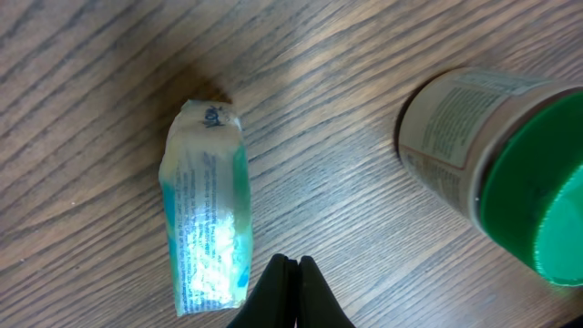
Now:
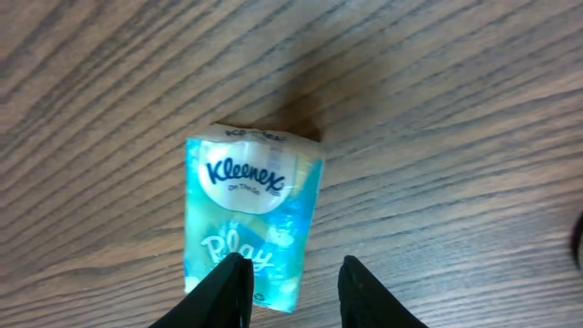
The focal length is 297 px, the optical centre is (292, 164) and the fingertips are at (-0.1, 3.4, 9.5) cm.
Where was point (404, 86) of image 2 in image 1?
[229, 34]
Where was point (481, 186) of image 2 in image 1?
[318, 115]
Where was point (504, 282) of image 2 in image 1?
[358, 192]
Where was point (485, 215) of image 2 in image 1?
[328, 139]
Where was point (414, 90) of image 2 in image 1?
[238, 37]
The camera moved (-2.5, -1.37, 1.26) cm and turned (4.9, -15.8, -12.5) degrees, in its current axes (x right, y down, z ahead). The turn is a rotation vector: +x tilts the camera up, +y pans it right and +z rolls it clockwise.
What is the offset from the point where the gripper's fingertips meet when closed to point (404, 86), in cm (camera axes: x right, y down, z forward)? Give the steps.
In image 1: (229, 34)
Lens distortion: small
With the camera's turn undone = (229, 34) rotated by (-4.9, 15.8, 12.5) degrees = (338, 63)
Shift in x = 338 - 404 = -66 px
Pixels from centre = 338 - 292 = 46 px
Depth = (focal length · move right - pixels from centre · move ahead) / shift = (297 · (-2.5) - 46 · 1.26) / (-66) = (-742.5 - 57.96) / (-66) = -800.46 / (-66) = 12.1 cm
Right of the camera = (x - centre x) · depth / focal length = (404 - 292) · 12.1 / 297 = 4.6 cm
Down from the camera = (y - centre y) · depth / focal length = (86 - 164) · 12.1 / 297 = -3.2 cm
Offset = (right, down, depth) - fingertips = (4.6, -3.2, 12.1) - (-0.1, 3.4, 9.5) = (4.7, -6.6, 2.6) cm
If I closed now, would that point be between the fingertips? no
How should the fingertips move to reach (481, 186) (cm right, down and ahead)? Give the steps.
In image 1: (318, 115)
Lens distortion: small
With the camera's turn undone = (318, 115) rotated by (-4.9, 15.8, 12.5) degrees = (412, 155)
Shift in x = 412 - 481 = -69 px
Pixels from centre = 412 - 292 = 120 px
Depth = (focal length · move right - pixels from centre · move ahead) / shift = (297 · (-2.5) - 120 · 1.26) / (-69) = (-742.5 - 151.2) / (-69) = -893.7 / (-69) = 13.0 cm
Right of the camera = (x - centre x) · depth / focal length = (481 - 292) · 13.0 / 297 = 8.3 cm
Down from the camera = (y - centre y) · depth / focal length = (186 - 164) · 13.0 / 297 = 1.0 cm
Offset = (right, down, depth) - fingertips = (8.3, 1.0, 13.0) - (-0.1, 3.4, 9.5) = (8.4, -2.4, 3.5) cm
If I closed now, would that point be between the fingertips? no
